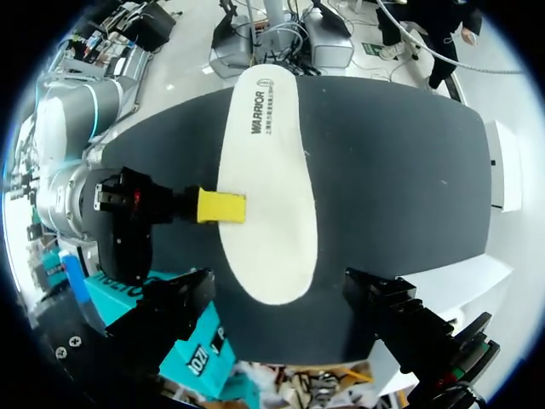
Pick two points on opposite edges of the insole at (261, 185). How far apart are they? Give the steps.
Physical span ≈ 7.9 cm
Edges: (217, 188), (310, 182)
Apparent span = √((310 − 217)² + (188 − 182)²) = 93 px
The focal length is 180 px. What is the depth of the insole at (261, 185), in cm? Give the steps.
Distance = focal length × physical span / apparent span = 180 × 7.9 / 93 = 15.3 cm
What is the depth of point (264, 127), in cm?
15.1
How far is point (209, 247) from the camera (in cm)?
33.3
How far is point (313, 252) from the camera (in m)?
0.153
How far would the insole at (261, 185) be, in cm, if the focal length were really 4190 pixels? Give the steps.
Distance = focal length × physical span / apparent span = 4190 × 7.9 / 93 = 355.9 cm
